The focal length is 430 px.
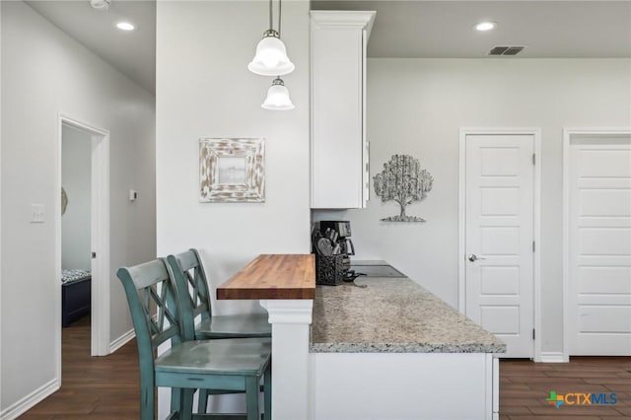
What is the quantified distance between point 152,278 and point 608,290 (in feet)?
13.1

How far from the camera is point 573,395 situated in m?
3.11

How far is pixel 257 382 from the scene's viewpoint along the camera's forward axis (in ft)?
5.12

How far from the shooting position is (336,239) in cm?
288

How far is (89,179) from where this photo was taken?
5820 mm

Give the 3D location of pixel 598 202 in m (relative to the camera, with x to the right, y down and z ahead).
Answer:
(2.58, -0.07, 3.94)

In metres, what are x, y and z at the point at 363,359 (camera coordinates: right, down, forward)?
(0.16, 0.51, 1.47)

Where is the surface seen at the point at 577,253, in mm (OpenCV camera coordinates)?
(2370, 397, 3910)

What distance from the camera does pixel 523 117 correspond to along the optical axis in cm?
386

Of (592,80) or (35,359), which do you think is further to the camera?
(592,80)

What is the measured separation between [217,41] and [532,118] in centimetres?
285

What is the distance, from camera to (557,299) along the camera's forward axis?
386 cm

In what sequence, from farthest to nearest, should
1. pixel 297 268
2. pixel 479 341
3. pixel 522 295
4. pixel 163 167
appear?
pixel 522 295 → pixel 163 167 → pixel 297 268 → pixel 479 341

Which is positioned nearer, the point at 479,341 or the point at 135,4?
the point at 479,341

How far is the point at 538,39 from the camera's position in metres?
3.39

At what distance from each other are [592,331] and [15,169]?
188 inches

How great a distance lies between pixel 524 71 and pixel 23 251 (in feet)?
13.8

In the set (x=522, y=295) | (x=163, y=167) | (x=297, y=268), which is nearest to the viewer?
(x=297, y=268)

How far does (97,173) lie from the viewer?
395 centimetres

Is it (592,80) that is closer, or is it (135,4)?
(135,4)

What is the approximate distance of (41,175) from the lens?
305cm

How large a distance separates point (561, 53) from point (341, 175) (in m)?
2.51

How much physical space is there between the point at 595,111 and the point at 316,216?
2.68m
